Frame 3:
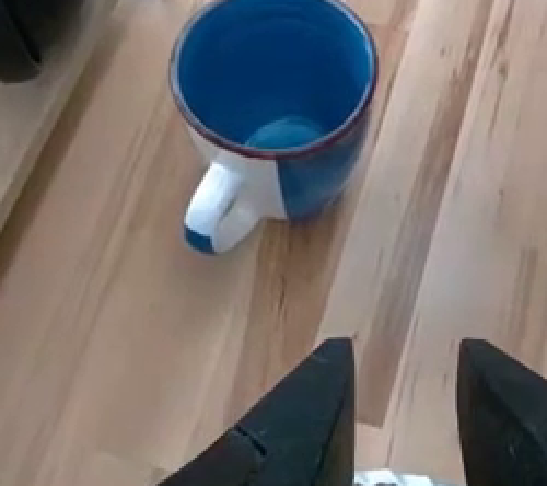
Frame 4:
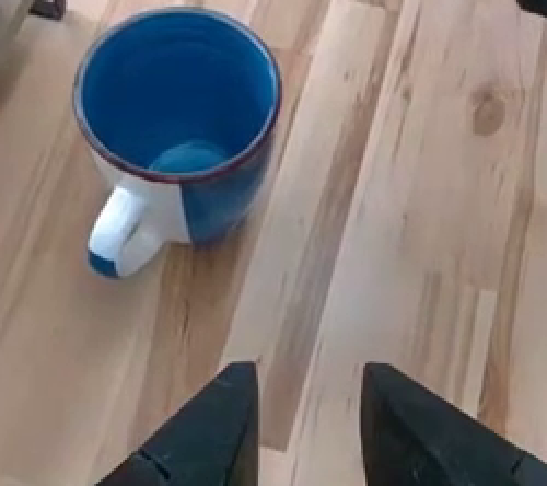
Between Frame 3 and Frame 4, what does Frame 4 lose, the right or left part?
left
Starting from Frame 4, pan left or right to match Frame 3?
left
